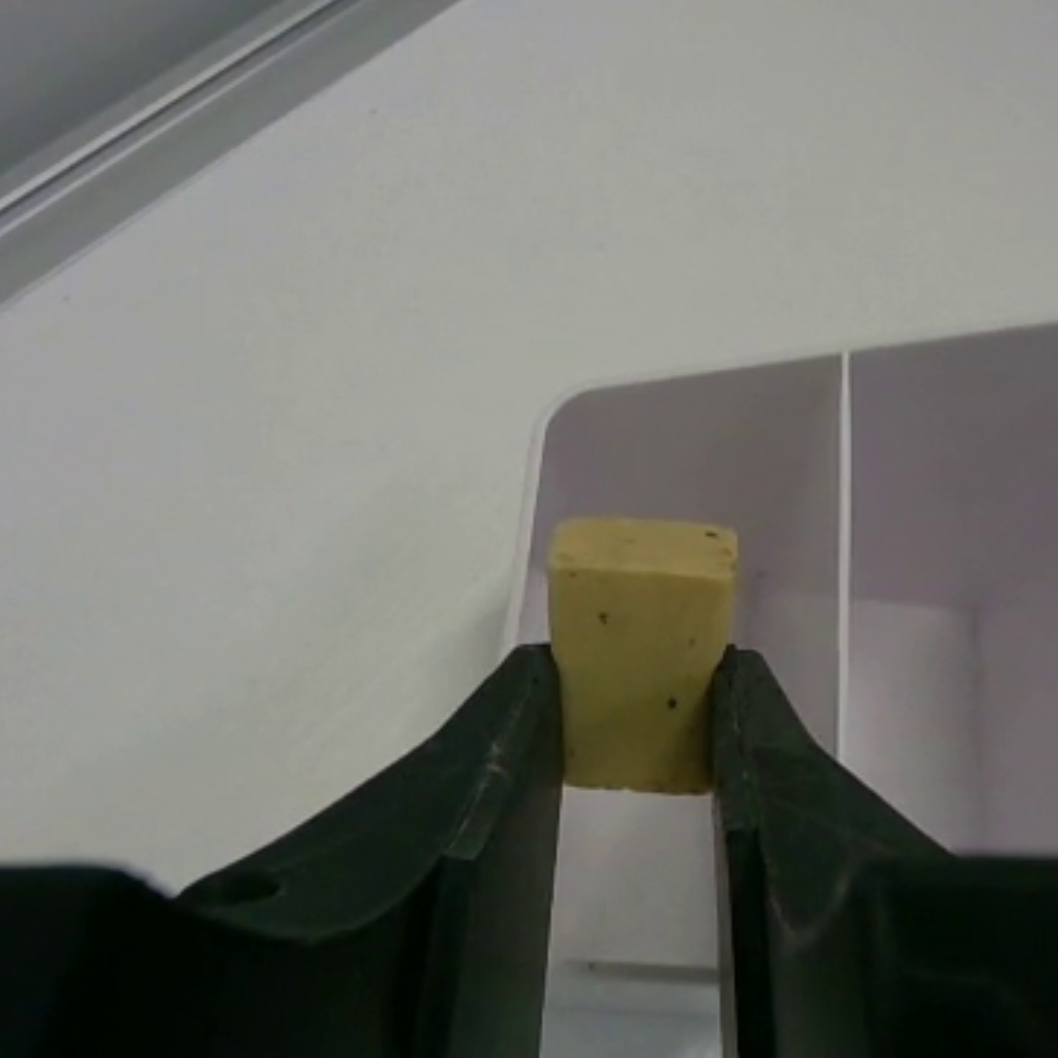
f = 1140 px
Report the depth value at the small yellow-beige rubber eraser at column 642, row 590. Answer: Around 12.9 cm.
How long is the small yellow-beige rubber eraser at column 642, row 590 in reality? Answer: Around 3.4 cm.
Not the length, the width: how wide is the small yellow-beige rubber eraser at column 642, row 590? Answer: Around 1.9 cm.
